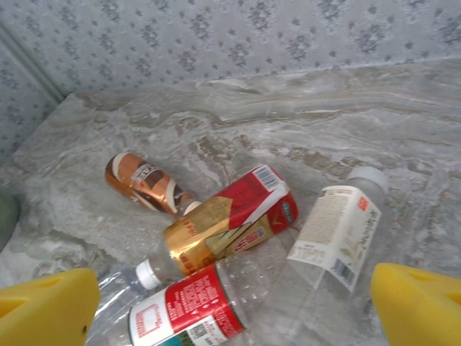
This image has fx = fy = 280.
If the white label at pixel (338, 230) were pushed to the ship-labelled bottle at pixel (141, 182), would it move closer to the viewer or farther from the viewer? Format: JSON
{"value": "farther"}

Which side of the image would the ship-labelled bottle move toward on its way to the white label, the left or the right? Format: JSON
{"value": "right"}

